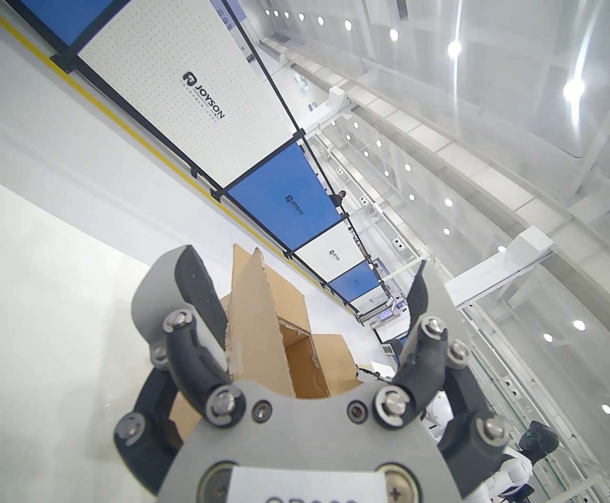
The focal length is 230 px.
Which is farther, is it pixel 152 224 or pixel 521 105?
pixel 521 105

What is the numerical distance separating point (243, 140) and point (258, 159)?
0.248 meters

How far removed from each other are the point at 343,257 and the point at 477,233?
645.8cm

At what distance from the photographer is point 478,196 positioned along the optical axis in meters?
7.579

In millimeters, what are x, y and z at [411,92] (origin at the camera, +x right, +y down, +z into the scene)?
(3771, -5979, 8231)

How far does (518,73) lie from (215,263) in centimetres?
871.2

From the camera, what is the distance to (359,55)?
8.765m

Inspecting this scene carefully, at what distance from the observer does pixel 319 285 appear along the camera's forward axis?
4.609m

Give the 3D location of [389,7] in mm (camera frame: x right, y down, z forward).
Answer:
(2595, -8138, 6899)

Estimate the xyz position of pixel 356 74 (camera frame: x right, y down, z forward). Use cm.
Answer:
(196.2, -765.8, 949.4)

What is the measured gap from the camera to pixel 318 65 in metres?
10.260

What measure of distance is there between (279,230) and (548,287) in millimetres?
8745

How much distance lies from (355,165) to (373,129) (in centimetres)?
168.2

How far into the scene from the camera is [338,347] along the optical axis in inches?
25.52

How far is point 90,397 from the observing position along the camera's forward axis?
10.68 inches

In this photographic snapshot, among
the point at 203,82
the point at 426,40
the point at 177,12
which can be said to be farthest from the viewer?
the point at 426,40

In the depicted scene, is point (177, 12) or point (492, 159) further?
point (492, 159)

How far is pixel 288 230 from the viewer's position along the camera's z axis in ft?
10.808

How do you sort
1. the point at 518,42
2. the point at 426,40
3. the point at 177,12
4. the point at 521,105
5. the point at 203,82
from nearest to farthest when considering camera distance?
the point at 177,12, the point at 203,82, the point at 518,42, the point at 521,105, the point at 426,40

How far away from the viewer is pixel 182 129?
1.952m

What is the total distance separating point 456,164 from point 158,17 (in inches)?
344.07

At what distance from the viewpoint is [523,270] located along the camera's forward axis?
6215 millimetres
